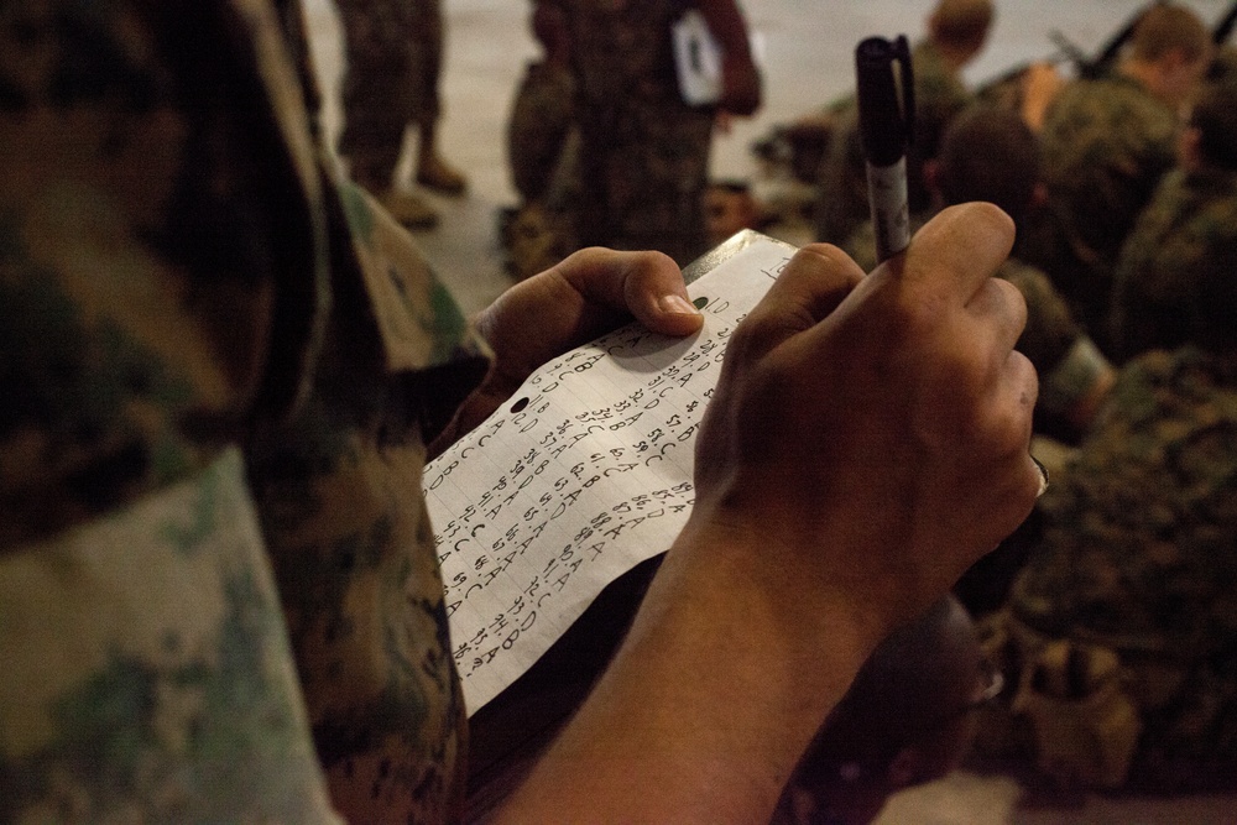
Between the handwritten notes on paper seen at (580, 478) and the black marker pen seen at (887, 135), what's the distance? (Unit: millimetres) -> Somewhere around 216 mm.
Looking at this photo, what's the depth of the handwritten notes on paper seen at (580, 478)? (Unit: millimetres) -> Close to 834 mm.
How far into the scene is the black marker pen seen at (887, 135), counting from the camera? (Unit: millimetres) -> 743 mm or so.
